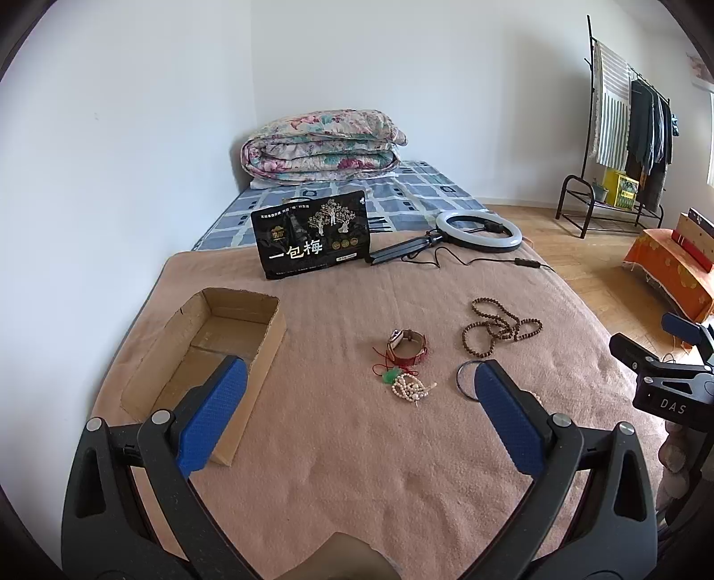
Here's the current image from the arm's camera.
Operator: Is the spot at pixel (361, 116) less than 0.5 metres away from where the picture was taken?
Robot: no
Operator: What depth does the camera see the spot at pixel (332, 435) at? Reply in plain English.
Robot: Measured from the camera, the spot at pixel (332, 435) is 29 centimetres away.
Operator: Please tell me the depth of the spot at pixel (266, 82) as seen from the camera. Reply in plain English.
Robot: The distance from the camera to the spot at pixel (266, 82) is 124 centimetres.
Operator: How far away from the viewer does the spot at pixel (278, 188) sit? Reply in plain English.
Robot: The spot at pixel (278, 188) is at a depth of 115 centimetres.
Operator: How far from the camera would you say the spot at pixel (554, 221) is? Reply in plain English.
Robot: The spot at pixel (554, 221) sits 160 centimetres from the camera.
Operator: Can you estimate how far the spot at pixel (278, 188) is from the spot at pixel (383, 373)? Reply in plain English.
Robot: Taking depth into account, the spot at pixel (383, 373) and the spot at pixel (278, 188) are 103 centimetres apart.
